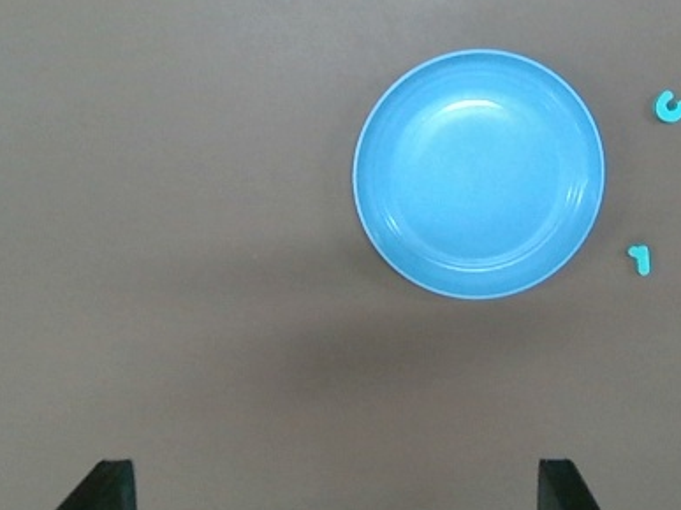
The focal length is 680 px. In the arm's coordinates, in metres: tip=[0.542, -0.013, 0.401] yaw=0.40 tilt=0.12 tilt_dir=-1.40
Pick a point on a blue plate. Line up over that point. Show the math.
Blue plate: pixel (479, 148)
Going straight down, the gripper lands at: (382, 194)
Gap right in the image ≈ 0.078 m
Gap up in the image ≈ 0.035 m
Image right, in the arm's axes = (cos(yaw), sin(yaw)) = (cos(0.40), sin(0.40)) = (0.921, 0.389)
Image up, in the arm's axes = (-sin(yaw), cos(yaw)) = (-0.389, 0.921)
Move = gap right × image right + gap up × image up = 0.078 × (0.921, 0.389) + 0.035 × (-0.389, 0.921) = (0.058, 0.063) m
New position = tip + move = (0.542, -0.013) + (0.058, 0.063) = (0.600, 0.050) m
Distance to move = √(0.058² + 0.063²) = 0.086 m
Lined up before moving (within 0.02 m)? 0.086 ≥ 0.02, so no
